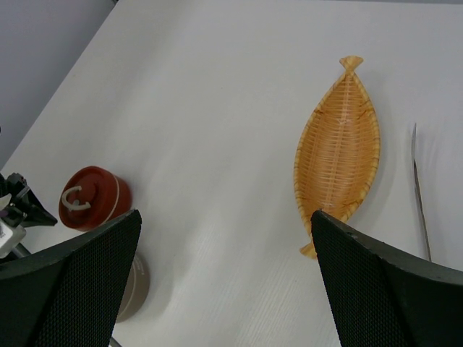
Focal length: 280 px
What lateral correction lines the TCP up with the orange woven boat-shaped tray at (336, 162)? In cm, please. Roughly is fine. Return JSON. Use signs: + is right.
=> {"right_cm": 15}
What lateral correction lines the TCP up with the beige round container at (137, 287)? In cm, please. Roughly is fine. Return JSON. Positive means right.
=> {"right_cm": -14}
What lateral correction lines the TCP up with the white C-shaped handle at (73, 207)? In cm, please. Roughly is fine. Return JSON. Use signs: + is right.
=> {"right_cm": -26}
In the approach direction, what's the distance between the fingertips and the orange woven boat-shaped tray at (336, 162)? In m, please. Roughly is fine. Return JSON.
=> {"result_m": 0.19}
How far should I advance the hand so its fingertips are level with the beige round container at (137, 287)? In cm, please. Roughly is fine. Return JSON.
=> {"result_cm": 6}
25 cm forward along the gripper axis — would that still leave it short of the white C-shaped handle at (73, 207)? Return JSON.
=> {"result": false}
